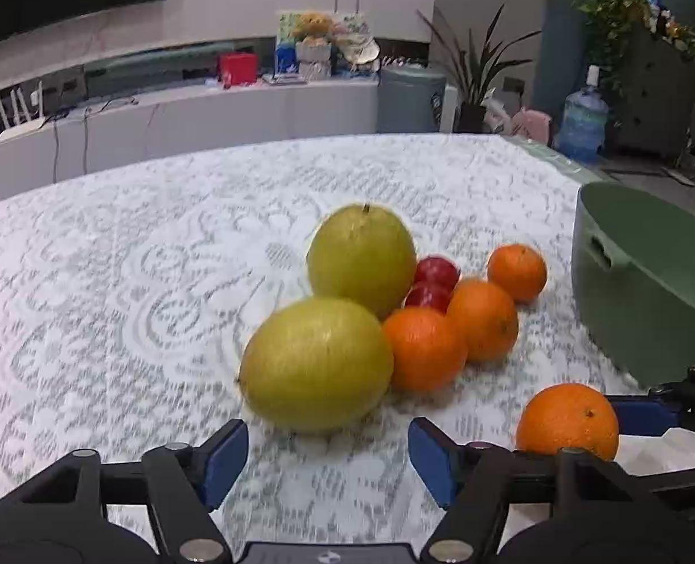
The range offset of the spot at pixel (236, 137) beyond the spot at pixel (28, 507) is 1.43 m.
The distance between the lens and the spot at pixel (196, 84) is 1.48 m.
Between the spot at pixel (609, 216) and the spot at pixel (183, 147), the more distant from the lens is the spot at pixel (183, 147).
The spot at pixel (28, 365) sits 0.21 m from the camera.
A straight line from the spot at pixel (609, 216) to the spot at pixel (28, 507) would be 0.39 m long.
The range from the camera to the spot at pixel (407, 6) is 1.66 m.
